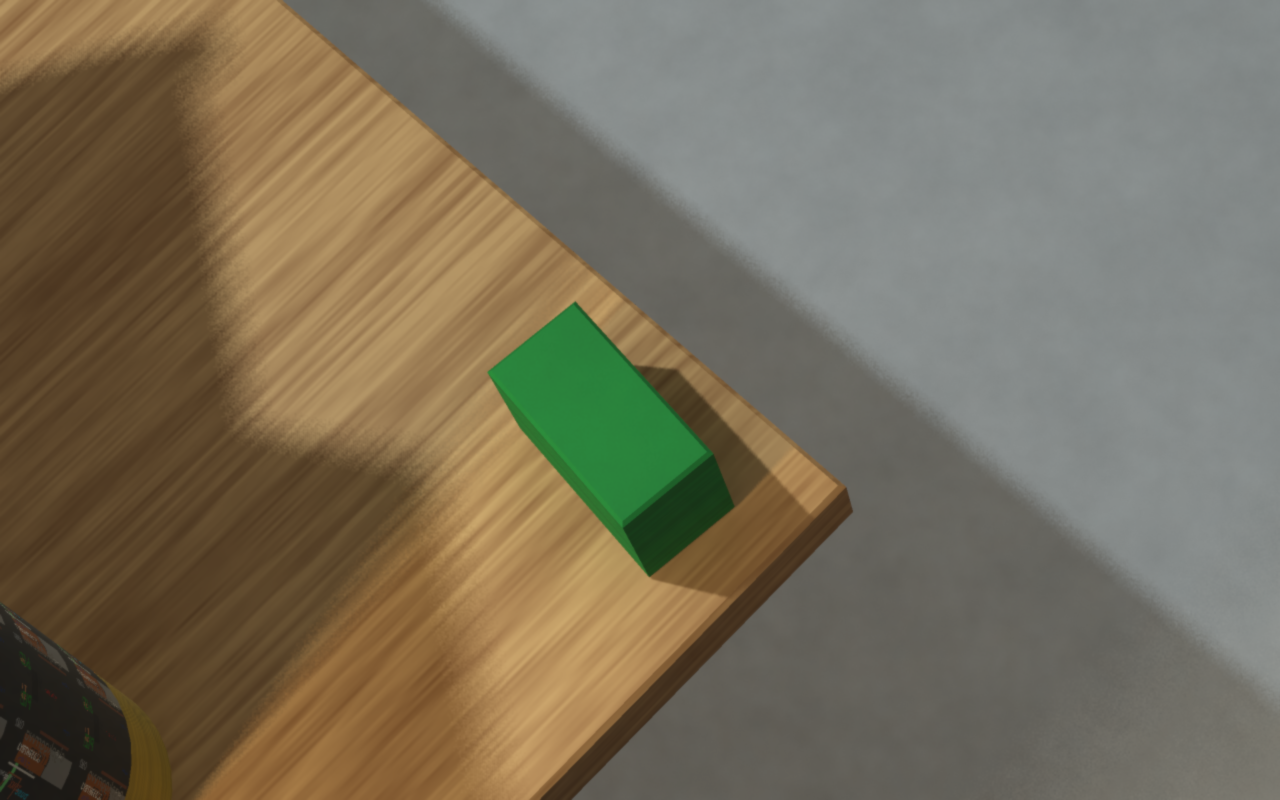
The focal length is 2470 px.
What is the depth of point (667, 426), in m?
0.824
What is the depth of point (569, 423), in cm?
83.0
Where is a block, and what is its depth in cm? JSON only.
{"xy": [613, 438], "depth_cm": 82.5}
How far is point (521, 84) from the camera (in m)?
1.943
